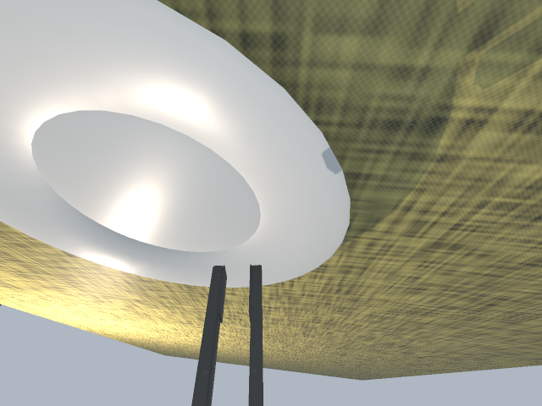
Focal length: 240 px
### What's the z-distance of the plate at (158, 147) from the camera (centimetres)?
Its depth is about 9.8 cm.

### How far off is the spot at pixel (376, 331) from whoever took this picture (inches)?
Estimated at 13.1 in.

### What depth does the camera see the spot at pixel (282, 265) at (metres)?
I'd estimate 0.157 m.

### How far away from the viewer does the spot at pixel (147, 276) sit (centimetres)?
Depth: 19.6 cm.

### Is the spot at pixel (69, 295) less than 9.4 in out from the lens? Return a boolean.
False

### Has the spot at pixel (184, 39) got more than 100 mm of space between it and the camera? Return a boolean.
False

